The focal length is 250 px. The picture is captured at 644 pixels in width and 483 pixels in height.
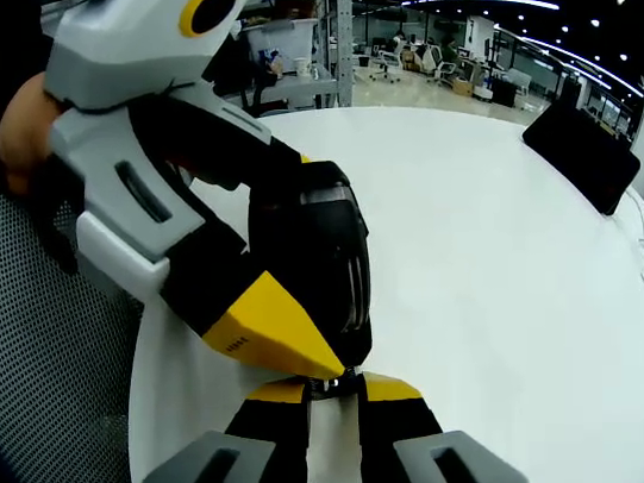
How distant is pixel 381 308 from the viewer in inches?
5.73

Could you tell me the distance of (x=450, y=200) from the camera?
214 millimetres

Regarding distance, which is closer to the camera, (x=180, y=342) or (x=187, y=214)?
(x=187, y=214)

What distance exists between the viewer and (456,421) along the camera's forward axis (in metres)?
0.093

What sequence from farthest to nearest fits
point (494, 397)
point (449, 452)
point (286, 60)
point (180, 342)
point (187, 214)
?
point (286, 60) → point (180, 342) → point (494, 397) → point (187, 214) → point (449, 452)

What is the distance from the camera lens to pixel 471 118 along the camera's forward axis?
0.398m

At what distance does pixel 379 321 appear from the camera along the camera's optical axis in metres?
0.140

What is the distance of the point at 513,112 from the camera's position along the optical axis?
2972mm

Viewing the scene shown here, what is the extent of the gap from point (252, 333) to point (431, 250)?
14.7 cm

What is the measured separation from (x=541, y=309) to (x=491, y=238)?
0.075 metres

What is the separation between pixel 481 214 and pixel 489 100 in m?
4.616

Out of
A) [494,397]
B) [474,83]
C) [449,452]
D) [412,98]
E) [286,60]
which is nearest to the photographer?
[449,452]

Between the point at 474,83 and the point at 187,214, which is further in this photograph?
the point at 474,83

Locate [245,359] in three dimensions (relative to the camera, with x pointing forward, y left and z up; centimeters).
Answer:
(7.8, 2.7, -4.1)

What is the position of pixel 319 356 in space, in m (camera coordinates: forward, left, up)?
(0.080, 0.001, -0.039)

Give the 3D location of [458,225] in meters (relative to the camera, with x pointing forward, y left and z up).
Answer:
(0.191, -0.115, 0.015)

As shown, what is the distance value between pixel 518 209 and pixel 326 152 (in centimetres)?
22.3

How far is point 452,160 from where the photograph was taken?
269mm

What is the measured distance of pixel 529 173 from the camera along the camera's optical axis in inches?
10.22

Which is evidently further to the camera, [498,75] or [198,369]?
[498,75]

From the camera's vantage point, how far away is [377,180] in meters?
0.238

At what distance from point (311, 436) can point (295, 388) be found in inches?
1.55

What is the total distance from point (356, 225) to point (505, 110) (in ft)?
15.635
